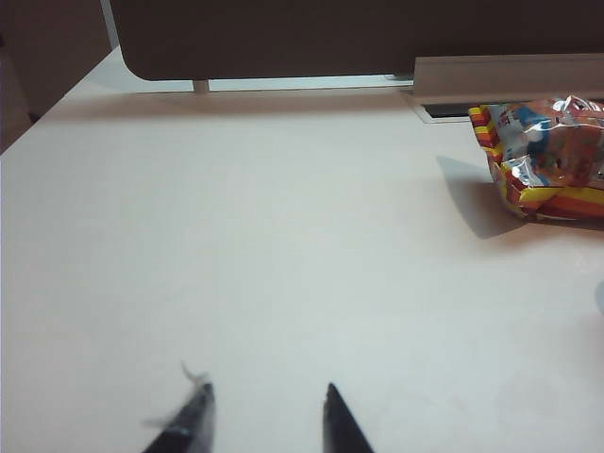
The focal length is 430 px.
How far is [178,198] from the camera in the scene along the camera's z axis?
0.41 meters

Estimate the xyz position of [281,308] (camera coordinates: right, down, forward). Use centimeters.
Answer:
(-1.9, 5.5, 29.0)

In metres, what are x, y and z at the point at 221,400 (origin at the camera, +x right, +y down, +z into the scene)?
(-0.048, 0.094, 0.234)

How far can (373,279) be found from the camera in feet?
1.02

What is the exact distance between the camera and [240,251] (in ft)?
1.12

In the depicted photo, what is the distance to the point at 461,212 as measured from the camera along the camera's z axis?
385 millimetres

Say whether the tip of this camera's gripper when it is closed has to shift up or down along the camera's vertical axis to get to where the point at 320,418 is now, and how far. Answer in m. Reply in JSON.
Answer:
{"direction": "down", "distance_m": 0.062}

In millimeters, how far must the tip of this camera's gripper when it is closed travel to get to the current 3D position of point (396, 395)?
161

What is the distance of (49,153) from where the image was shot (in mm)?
490

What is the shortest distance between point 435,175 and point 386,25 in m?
0.29

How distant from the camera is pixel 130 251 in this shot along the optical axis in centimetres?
34.1

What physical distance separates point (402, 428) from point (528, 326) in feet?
0.38

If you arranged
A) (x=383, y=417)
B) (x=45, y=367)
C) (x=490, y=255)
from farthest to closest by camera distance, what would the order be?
1. (x=490, y=255)
2. (x=45, y=367)
3. (x=383, y=417)

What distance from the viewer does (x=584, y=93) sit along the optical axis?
653 millimetres

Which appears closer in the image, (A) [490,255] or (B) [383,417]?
(B) [383,417]

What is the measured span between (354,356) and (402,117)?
0.40 m

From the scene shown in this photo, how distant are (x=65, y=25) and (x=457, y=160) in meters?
0.91

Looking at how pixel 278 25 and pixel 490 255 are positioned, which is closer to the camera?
pixel 490 255

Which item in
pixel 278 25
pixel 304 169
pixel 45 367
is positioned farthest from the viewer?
pixel 278 25

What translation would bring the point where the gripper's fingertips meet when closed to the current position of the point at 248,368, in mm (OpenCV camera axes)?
(-27, 44, 156)

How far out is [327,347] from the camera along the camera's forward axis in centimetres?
26.2

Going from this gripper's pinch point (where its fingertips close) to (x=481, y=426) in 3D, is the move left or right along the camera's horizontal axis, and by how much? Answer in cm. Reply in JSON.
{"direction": "right", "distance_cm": 9.7}

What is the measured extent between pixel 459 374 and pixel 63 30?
106.9cm

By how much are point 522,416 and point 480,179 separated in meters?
0.26

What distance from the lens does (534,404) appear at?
232 millimetres

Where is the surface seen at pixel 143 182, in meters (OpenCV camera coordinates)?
(-0.167, -0.045, 0.432)

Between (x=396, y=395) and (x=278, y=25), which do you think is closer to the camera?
(x=396, y=395)
